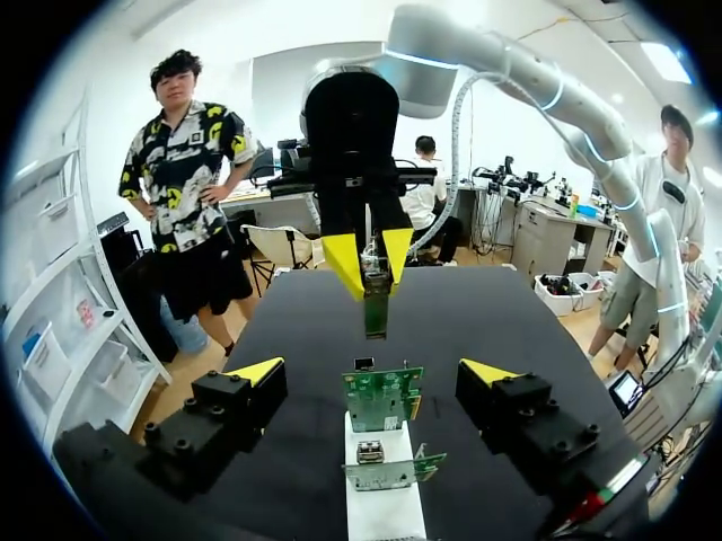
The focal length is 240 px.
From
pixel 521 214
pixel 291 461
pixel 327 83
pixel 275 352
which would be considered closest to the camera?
pixel 327 83

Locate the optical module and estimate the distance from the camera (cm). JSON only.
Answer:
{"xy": [375, 309], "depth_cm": 14.6}

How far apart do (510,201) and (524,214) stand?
1.044 ft

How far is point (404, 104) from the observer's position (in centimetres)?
24.4

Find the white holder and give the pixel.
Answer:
(385, 506)

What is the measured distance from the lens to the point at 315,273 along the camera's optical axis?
625 mm

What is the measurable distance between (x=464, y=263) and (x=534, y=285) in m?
0.81

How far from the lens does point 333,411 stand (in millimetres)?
284

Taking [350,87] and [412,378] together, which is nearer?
[350,87]

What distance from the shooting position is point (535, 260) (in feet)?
5.20

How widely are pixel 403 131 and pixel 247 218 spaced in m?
2.05

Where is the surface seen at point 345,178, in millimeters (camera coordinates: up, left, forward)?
(77, 20, 176)

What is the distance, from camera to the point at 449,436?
24.2 cm

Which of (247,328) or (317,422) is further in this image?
(247,328)

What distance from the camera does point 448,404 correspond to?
0.29m

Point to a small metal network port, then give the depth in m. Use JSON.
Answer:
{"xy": [368, 452], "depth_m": 0.112}

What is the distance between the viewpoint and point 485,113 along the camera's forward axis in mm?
2127

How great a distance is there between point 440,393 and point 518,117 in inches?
127.52

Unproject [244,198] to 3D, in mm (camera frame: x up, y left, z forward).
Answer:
(786, 1296, 2092)

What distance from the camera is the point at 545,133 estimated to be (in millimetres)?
2007
